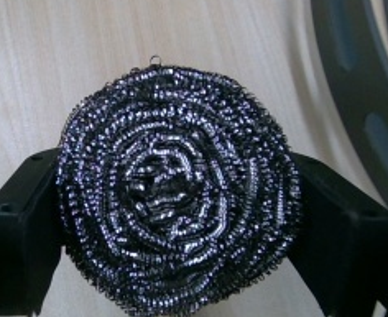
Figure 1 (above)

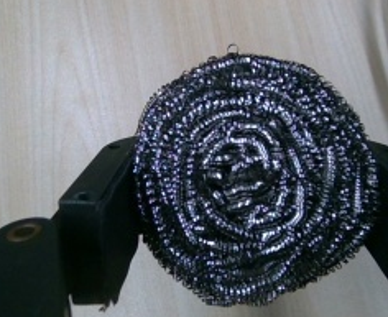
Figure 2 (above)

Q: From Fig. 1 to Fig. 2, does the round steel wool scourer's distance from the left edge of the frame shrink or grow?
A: Grow.
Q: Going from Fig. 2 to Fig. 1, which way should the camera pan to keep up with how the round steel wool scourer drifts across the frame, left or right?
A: Left.
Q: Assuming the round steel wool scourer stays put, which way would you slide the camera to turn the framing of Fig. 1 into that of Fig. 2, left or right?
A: Left.
